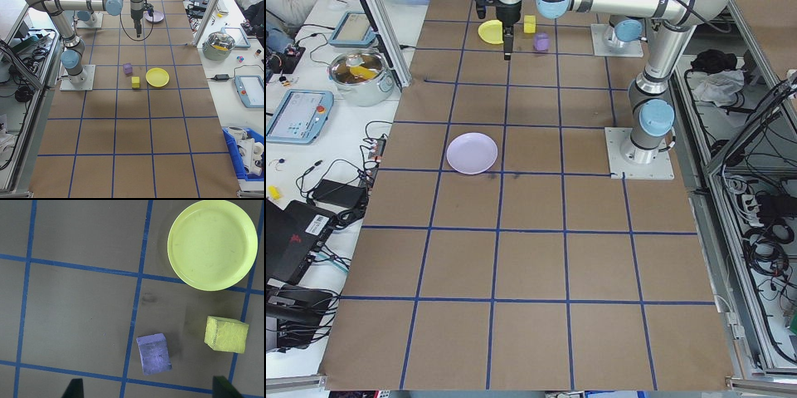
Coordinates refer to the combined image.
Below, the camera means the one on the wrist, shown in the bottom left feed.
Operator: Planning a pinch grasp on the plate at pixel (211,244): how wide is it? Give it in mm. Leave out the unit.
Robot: 185
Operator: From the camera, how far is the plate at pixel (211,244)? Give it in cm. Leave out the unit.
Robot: 44.7
